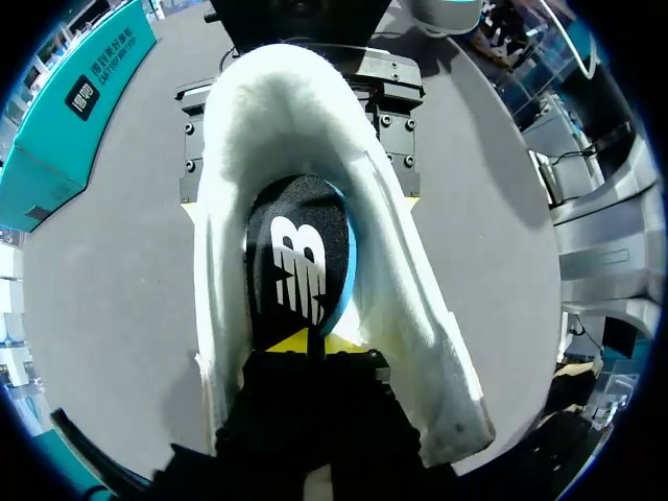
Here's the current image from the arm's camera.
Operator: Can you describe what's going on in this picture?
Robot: A black gripper holds a dark insole with a white logo inside a white, shoe-like piece, above a grey surface with a teal box and other equipment around it.
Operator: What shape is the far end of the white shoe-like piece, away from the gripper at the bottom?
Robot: It is rounded, like a U-shaped curve.
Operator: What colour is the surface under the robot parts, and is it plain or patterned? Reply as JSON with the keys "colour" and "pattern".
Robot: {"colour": "grey", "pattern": "plain"}
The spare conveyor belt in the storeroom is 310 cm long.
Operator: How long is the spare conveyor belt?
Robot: 310 cm
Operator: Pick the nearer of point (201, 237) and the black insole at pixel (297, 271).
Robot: Point (201, 237)
